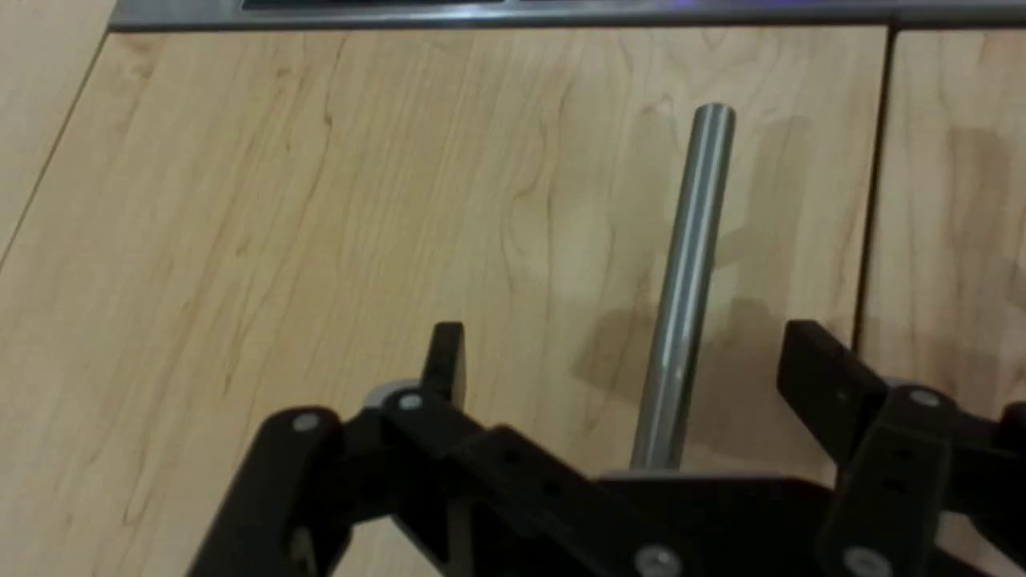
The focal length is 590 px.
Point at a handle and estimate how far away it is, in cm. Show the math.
Location: (685, 281)
Edge pixels: (663, 283), (708, 291)
Apparent span = sqrt((708 - 663)^2 + (291 - 283)^2) = 46 px
Physical span ≈ 1.2 cm
Depth = focal length * physical span / apparent span = 590 * 1.2 / 46 = 15.4 cm
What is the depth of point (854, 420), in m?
0.13
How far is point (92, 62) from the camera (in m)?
0.33
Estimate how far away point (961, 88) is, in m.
0.19
